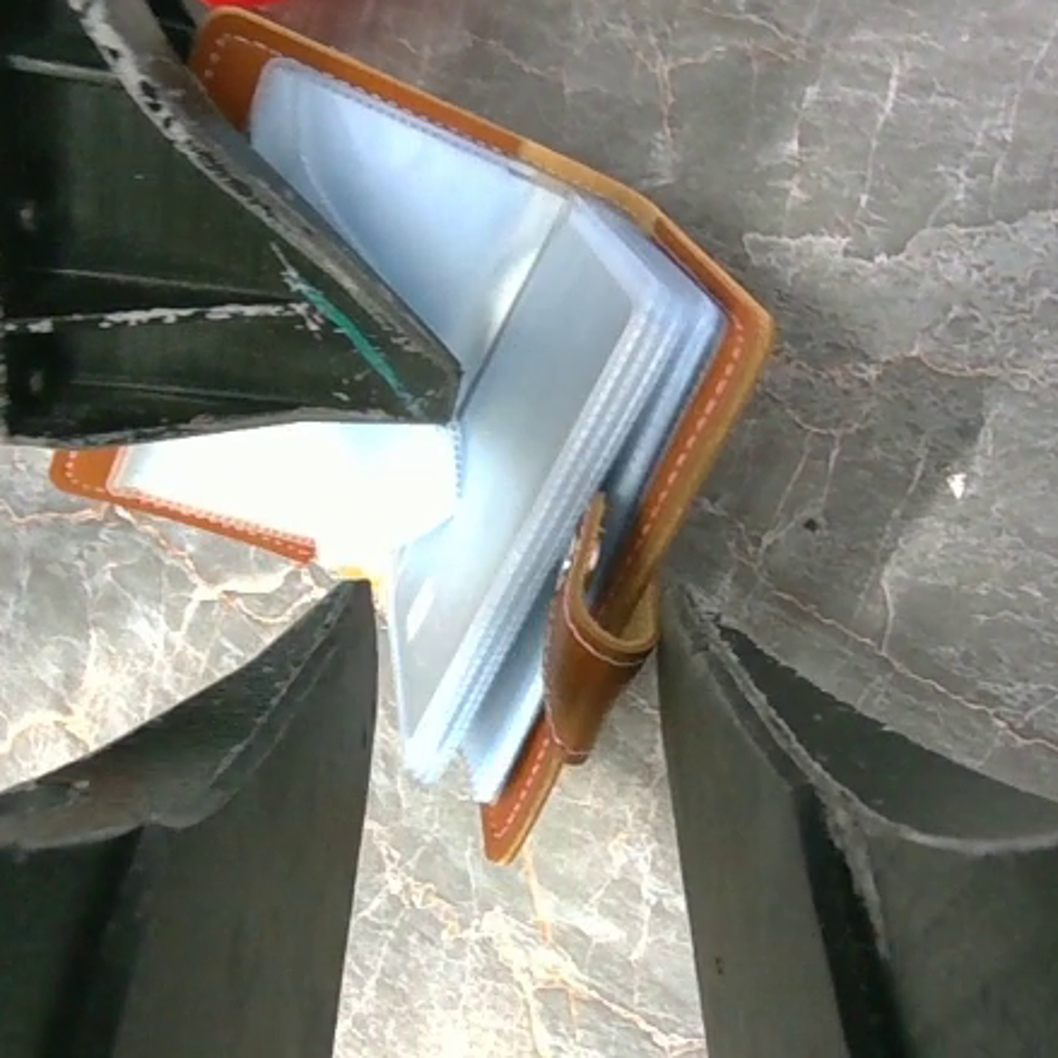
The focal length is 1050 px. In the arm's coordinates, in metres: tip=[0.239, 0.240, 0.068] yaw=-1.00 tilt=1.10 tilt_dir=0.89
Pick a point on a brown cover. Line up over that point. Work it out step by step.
Brown cover: at (598, 635)
Spot straight below the gripper: (549, 600)
Error right in the picture ≈ 0.013 m
Error up in the picture ≈ -0.004 m
Picture right, in the arm's axes = (cos(yaw), sin(yaw)) = (cos(-1.00), sin(-1.00)) = (0.540, -0.841)
Picture up, in the arm's axes = (-sin(yaw), cos(yaw)) = (0.841, 0.540)
Move = error right · picture right + error up · picture up = 0.013 · (0.540, -0.841) + (-0.004) · (0.841, 0.540) = (0.004, -0.013) m
Goal = tip + move = (0.239, 0.240) + (0.004, -0.013) = (0.243, 0.227) m
Distance to move = √(0.004² + (-0.013)²) = 0.014 m
Already lined up (within 0.02 m)? 0.014 < 0.02, so yes
